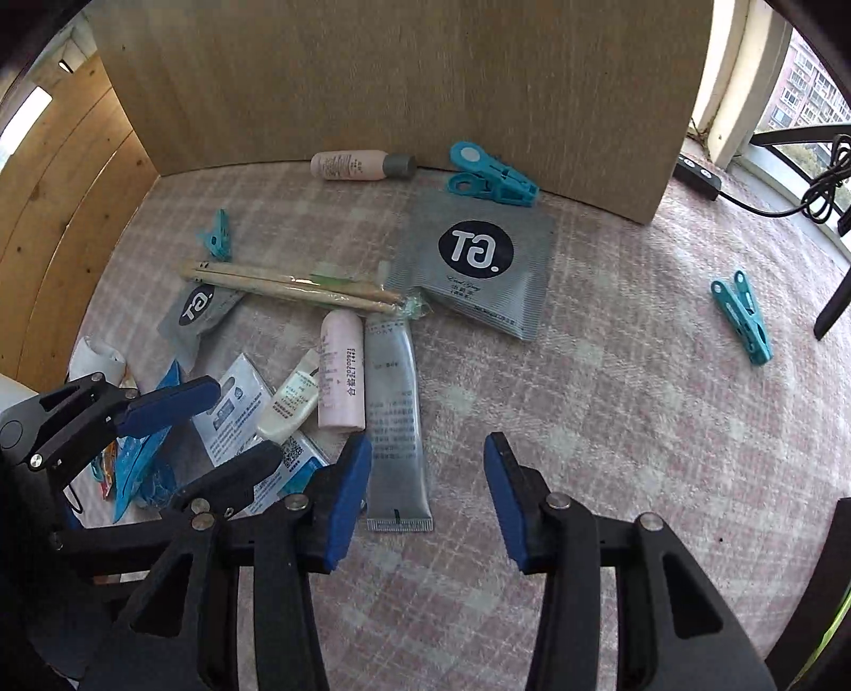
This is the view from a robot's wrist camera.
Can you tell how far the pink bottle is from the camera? 18 cm.
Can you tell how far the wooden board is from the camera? 13 cm.
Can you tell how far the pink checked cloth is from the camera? 13 cm.
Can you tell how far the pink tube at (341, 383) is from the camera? 13 cm.
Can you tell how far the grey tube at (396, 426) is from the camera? 13 cm.
